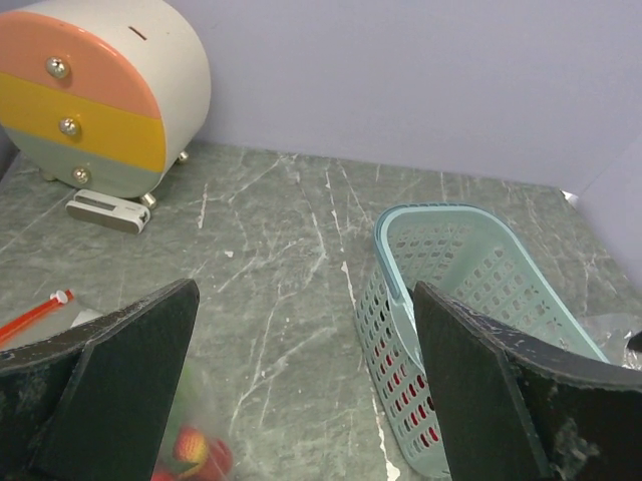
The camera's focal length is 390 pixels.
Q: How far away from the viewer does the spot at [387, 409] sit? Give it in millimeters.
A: 463 mm
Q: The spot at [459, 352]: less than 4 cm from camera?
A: no
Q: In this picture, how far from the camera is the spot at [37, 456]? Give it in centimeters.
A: 6.8 cm
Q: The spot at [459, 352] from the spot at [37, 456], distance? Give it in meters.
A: 0.093 m
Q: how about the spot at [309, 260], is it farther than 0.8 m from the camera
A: no
